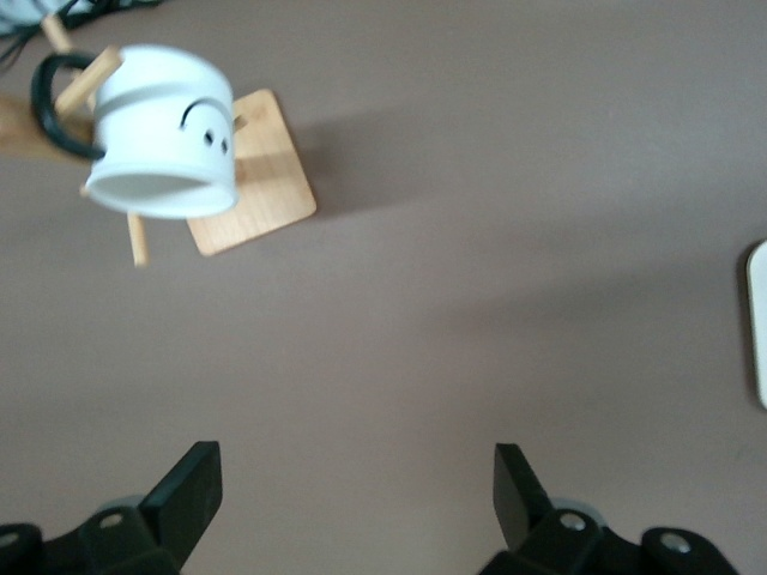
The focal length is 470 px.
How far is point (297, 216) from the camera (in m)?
0.575
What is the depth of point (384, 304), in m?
0.590
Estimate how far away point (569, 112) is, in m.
0.546
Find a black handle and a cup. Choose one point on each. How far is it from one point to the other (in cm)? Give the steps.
Black handle: at (76, 60), depth ≈ 26.3 cm
Cup: at (161, 152), depth ≈ 27.1 cm
Offset across the image ≈ 6.8 cm
Depth offset = 27.1 - 26.3 = 0.8 cm
Total distance = √(offset across the image² + depth offset²) = √(6.8² + 0.8²) = 6.8 cm
